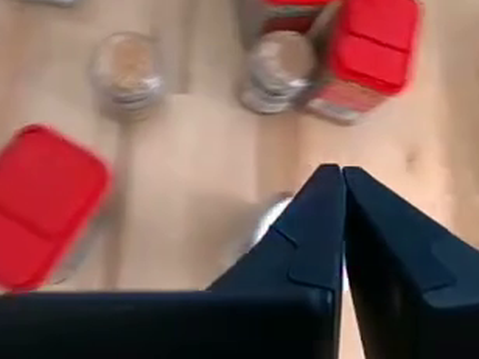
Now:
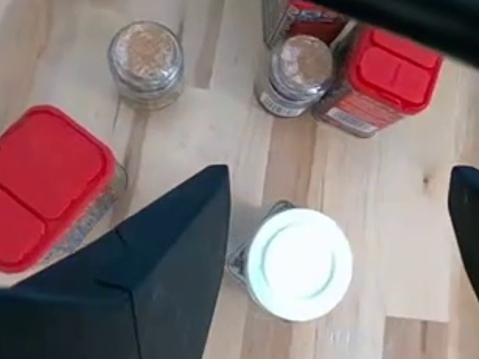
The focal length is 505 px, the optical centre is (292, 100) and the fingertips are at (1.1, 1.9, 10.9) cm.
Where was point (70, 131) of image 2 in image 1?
[65, 147]
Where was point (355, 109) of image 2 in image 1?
[338, 97]
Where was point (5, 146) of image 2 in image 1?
[0, 169]
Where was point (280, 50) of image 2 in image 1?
[258, 48]
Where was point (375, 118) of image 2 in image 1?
[358, 104]
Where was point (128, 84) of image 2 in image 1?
[112, 96]
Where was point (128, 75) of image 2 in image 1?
[112, 87]
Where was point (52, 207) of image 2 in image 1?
[55, 225]
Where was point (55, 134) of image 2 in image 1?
[50, 151]
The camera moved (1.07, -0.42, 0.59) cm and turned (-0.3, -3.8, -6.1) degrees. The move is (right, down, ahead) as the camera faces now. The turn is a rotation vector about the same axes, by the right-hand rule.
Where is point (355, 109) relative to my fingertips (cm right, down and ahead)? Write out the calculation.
Match in image 1: (338, 97)
Lens distortion: small
With the camera's turn undone = (338, 97) rotated by (0.3, 3.8, 6.1) degrees = (372, 101)
Parallax in x = 372 - 355 = 17 px
Pixels from centre = 372 - 292 = 80 px
Depth = (focal length · move right - pixels from centre · move ahead) / parallax = (505 · 1.07 - 80 · 0.59) / 17 = (540.35 - 47.2) / 17 = 493.15 / 17 = 29.0 cm
Right of the camera = (x - centre x) · depth / focal length = (355 - 292) · 29.0 / 505 = 3.6 cm
Down from the camera = (y - centre y) · depth / focal length = (109 - 100) · 29.0 / 505 = 0.5 cm
Offset = (right, down, depth) - fingertips = (3.6, 0.5, 29.0) - (1.1, 1.9, 10.9) = (2.5, -1.4, 18.1) cm
Between the fingers? no
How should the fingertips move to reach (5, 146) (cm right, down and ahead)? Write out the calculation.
Match in image 1: (0, 169)
Lens distortion: small
With the camera's turn undone = (0, 169) rotated by (0.3, 3.8, 6.1) degrees = (38, 135)
Parallax in x = 38 - 5 = 33 px
Pixels from centre = 38 - 292 = -254 px
Depth = (focal length · move right - pixels from centre · move ahead) / parallax = (505 · 1.07 - (-254) · 0.59) / 33 = (540.35 - (-149.86)) / 33 = 690.21 / 33 = 20.9 cm
Right of the camera = (x - centre x) · depth / focal length = (5 - 292) · 20.9 / 505 = -11.9 cm
Down from the camera = (y - centre y) · depth / focal length = (146 - 100) · 20.9 / 505 = 1.9 cm
Offset = (right, down, depth) - fingertips = (-11.9, 1.9, 20.9) - (1.1, 1.9, 10.9) = (-13.0, 0.0, 10.0) cm
Between the fingers? no
